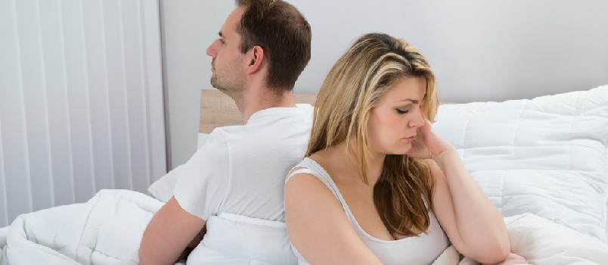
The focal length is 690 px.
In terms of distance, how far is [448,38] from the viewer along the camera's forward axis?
2.24m

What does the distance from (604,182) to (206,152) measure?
3.19 ft

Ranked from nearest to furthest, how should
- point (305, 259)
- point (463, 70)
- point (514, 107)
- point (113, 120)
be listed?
point (305, 259), point (514, 107), point (463, 70), point (113, 120)

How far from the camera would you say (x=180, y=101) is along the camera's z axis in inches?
115

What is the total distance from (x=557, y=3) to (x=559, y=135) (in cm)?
51

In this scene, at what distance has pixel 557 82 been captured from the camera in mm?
2107

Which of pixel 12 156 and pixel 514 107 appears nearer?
pixel 514 107

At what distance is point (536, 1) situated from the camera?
2.09 meters

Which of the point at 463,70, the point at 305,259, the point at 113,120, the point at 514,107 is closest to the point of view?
the point at 305,259

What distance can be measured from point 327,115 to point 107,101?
1.58 meters

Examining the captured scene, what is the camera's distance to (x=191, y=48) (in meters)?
2.84

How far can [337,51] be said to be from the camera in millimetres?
2451

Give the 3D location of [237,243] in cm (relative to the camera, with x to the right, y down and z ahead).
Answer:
(-14, 23, 144)

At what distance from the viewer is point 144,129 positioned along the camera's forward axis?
2.91 m

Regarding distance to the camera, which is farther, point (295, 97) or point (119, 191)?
point (295, 97)

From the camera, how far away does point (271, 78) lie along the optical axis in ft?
5.13

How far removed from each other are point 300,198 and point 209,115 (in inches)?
56.6

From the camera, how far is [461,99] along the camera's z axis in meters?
2.26

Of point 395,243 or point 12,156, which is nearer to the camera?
point 395,243

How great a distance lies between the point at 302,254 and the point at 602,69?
1.24 metres

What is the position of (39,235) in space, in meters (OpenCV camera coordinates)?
(-0.65, 0.25, 1.69)

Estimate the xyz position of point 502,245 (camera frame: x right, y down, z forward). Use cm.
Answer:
(39, 22, 136)

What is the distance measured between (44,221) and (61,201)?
946 mm
